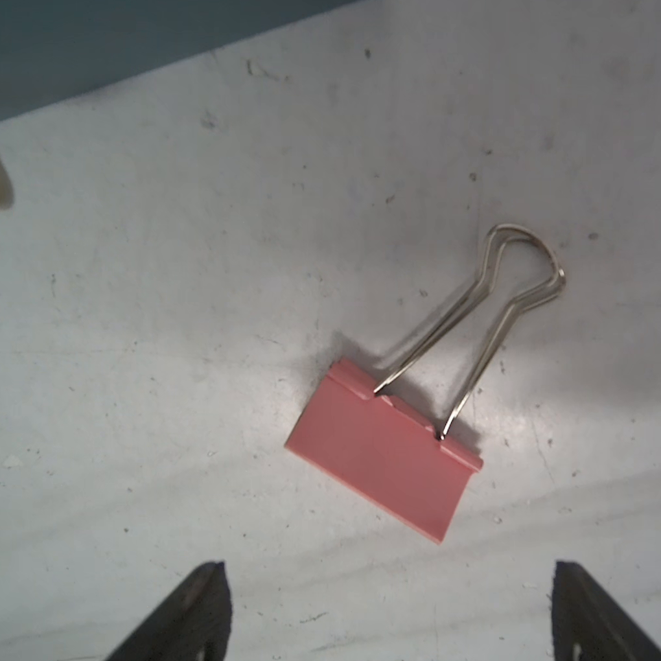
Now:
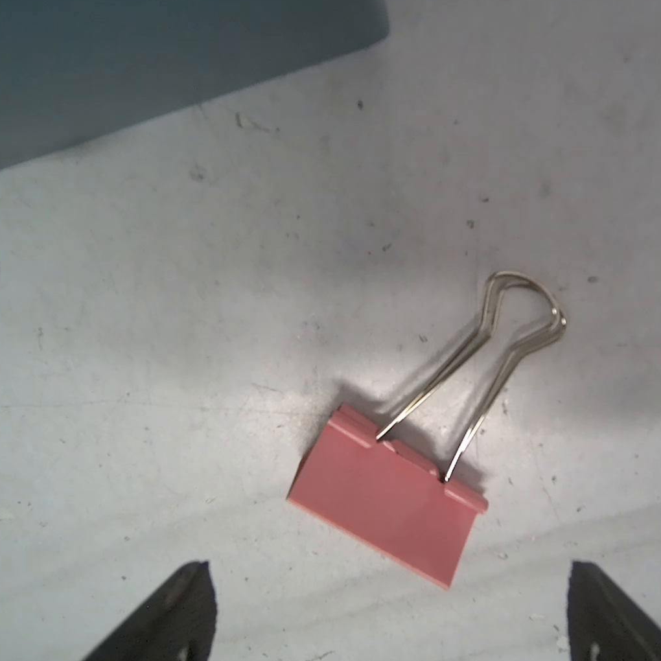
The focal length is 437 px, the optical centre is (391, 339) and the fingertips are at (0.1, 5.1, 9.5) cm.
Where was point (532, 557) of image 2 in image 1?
[526, 522]
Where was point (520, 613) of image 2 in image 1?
[512, 580]
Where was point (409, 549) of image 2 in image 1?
[404, 507]
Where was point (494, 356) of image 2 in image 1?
[493, 313]
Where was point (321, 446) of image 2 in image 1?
[320, 399]
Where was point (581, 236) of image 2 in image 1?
[583, 191]
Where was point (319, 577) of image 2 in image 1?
[316, 536]
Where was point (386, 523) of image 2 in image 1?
[382, 480]
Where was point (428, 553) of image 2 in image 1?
[422, 512]
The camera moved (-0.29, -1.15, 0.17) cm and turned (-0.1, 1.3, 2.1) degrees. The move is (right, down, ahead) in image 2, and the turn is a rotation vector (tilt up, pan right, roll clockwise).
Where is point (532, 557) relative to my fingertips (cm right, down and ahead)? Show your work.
In image 1: (526, 522)
Lens distortion: small
With the camera's turn undone = (526, 522) rotated by (0.1, -1.3, -2.1) degrees = (522, 515)
Disparity in y = 515 - 557 = -42 px
Pixels from centre = 515 - 339 = 176 px
Depth = (focal length * move down - pixels from centre * move ahead) / disparity = (437 * (-1.15) - 176 * 0.17) / (-42) = (-502.55 - 29.92) / (-42) = -532.47 / (-42) = 12.7 cm
Right of the camera: about 4.1 cm
Down from the camera: about 5.9 cm
From the fingertips = (right, down, depth) - fingertips = (4.1, 5.9, 12.7) - (0.1, 5.1, 9.5) = (4.0, 0.8, 3.2) cm
Would closing now pinch that exact spot? no
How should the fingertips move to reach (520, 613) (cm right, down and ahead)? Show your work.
In image 1: (512, 580)
Lens distortion: small
With the camera's turn undone = (512, 580) rotated by (0.1, -1.3, -2.1) degrees = (510, 573)
Disparity in y = 573 - 613 = -40 px
Pixels from centre = 573 - 339 = 234 px
Depth = (focal length * move down - pixels from centre * move ahead) / disparity = (437 * (-1.15) - 234 * 0.17) / (-40) = (-502.55 - 39.78) / (-40) = -542.33 / (-40) = 13.6 cm
Right of the camera: about 4.0 cm
Down from the camera: about 8.0 cm
From the fingertips = (right, down, depth) - fingertips = (4.0, 8.0, 13.6) - (0.1, 5.1, 9.5) = (3.9, 2.9, 4.1) cm
Would closing now pinch that exact spot? no
